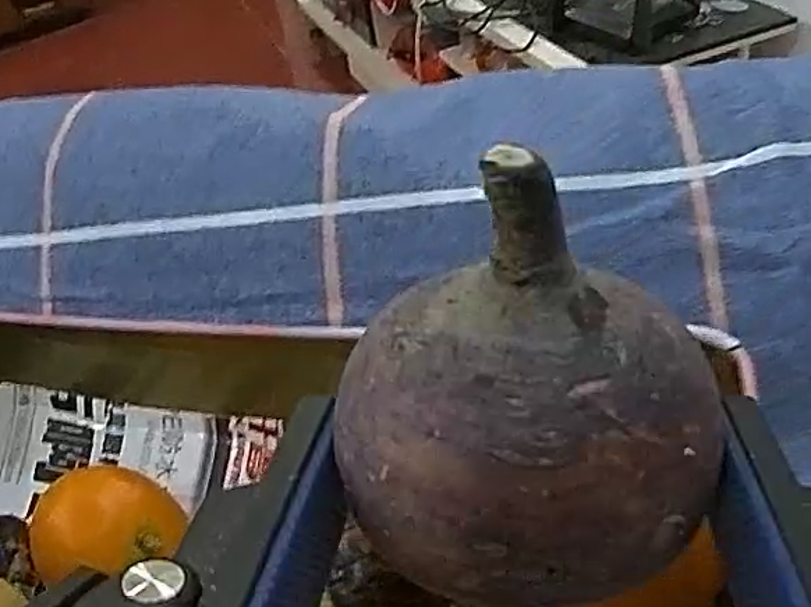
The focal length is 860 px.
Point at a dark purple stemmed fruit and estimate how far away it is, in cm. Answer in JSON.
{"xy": [523, 415], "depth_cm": 9.1}
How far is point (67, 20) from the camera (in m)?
2.905
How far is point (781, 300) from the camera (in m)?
0.192
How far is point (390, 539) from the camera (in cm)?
9.5
